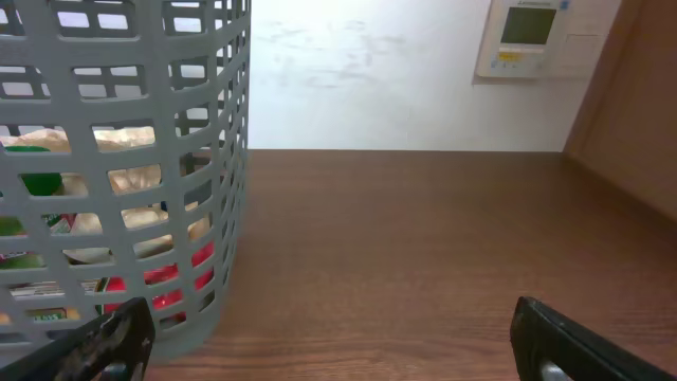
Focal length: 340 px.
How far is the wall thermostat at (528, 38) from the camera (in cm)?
56.2
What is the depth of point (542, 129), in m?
0.64
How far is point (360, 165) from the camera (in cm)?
57.4
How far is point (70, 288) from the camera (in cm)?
19.0
